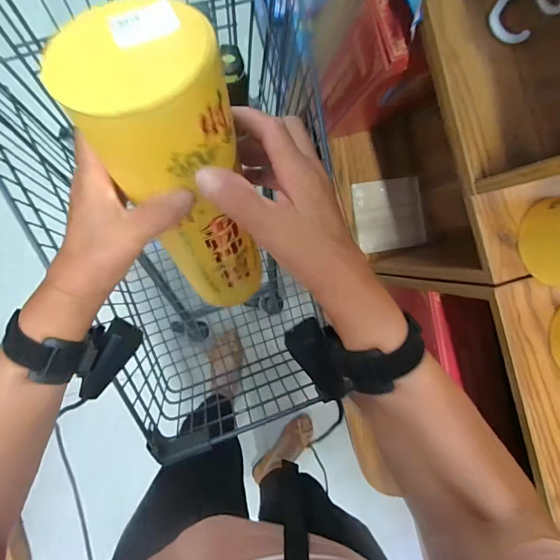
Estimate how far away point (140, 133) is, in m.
0.285
